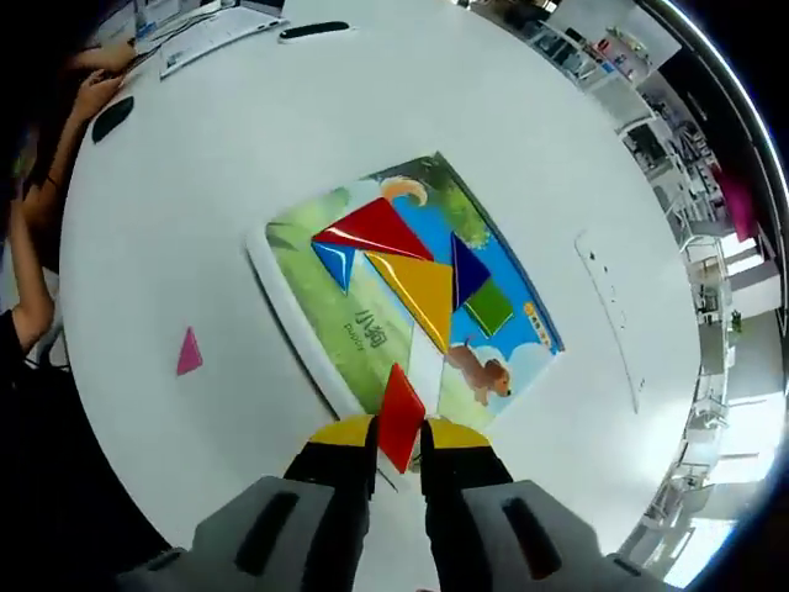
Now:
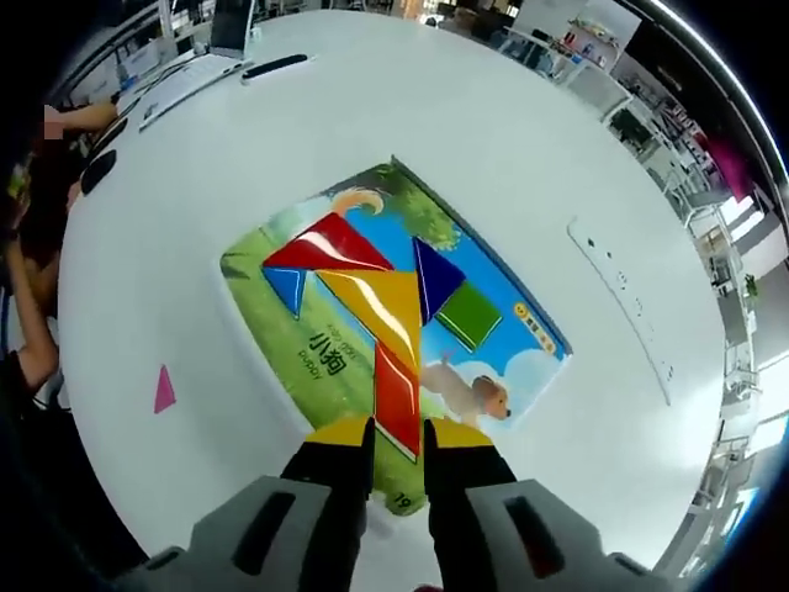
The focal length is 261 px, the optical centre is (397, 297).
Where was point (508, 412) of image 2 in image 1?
[509, 392]
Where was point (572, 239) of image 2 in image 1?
[577, 252]
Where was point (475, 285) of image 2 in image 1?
[496, 283]
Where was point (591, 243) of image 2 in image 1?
[592, 257]
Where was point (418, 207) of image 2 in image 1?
[456, 205]
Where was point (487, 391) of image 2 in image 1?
[495, 372]
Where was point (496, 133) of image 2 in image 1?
[524, 138]
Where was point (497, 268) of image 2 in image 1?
[515, 270]
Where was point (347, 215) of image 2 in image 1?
[394, 202]
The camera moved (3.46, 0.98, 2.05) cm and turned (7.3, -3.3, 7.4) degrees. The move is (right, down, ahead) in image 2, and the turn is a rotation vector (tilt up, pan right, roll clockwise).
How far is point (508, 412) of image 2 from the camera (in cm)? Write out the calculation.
In image 1: (509, 392)
Lens distortion: too large to triangulate
Estimated depth ≈ 13.4 cm
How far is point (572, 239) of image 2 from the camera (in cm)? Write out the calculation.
In image 1: (577, 252)
Lens distortion: too large to triangulate
Estimated depth ≈ 22.5 cm
